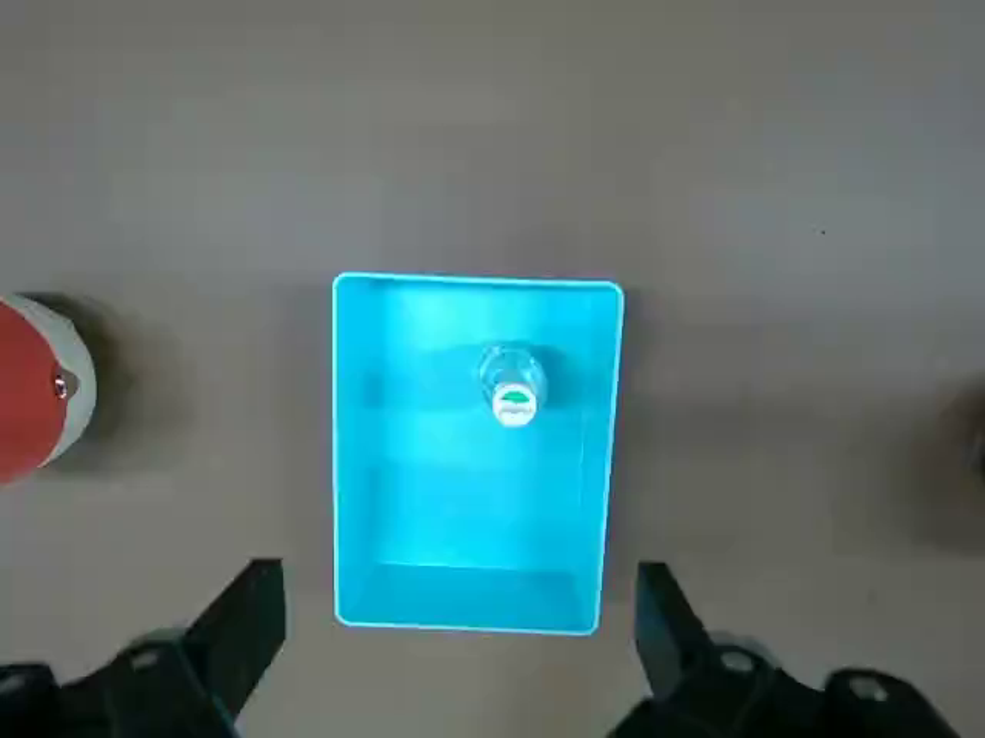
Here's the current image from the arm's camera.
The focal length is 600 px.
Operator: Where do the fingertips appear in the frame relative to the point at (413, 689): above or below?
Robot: above
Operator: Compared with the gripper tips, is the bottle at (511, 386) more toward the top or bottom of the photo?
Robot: top
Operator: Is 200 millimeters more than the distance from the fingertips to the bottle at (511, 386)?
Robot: no
